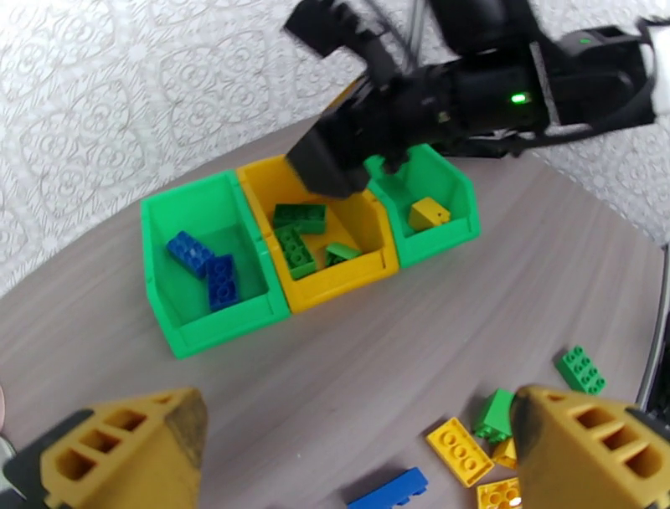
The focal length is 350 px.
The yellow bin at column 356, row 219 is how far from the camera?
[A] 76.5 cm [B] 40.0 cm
B
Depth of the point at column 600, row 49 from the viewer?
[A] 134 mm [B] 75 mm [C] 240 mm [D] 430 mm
A
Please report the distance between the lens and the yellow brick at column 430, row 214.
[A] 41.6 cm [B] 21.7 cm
A
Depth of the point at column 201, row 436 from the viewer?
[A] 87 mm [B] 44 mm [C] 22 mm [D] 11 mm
A
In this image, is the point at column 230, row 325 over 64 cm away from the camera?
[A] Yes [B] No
B
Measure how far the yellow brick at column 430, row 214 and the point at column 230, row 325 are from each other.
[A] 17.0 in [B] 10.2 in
B
